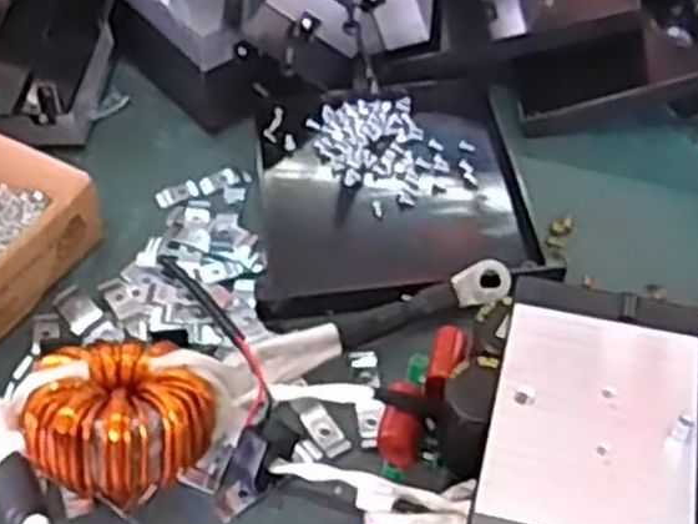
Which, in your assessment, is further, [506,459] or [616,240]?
[616,240]

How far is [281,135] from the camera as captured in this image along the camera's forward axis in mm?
527

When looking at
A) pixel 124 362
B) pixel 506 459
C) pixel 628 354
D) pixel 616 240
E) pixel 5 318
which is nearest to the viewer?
pixel 506 459

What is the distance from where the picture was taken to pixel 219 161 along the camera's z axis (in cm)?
52.2

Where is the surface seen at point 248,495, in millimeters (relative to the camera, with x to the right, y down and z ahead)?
(-40, 94, 380)

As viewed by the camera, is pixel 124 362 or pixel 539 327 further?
pixel 124 362

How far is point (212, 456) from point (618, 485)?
17.7 centimetres

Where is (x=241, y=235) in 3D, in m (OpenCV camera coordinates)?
(-0.054, -0.013, 0.484)

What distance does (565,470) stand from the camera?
0.28 m

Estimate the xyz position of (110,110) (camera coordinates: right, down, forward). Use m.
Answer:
(-0.135, -0.085, 0.547)

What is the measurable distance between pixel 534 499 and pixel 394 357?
6.05 inches

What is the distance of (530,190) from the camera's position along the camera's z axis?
0.50 meters

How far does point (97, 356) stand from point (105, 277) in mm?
92

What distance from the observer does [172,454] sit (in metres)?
0.35

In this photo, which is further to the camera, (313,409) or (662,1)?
(662,1)

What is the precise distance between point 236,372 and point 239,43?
0.797 ft

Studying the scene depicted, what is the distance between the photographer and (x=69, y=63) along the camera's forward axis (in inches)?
21.33

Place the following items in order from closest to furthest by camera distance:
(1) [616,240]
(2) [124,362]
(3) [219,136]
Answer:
(2) [124,362], (1) [616,240], (3) [219,136]

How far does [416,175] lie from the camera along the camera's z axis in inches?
19.85

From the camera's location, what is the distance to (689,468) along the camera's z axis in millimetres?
285

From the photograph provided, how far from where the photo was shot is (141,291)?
0.46m

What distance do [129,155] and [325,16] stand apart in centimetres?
13.9

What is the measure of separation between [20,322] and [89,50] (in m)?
0.18
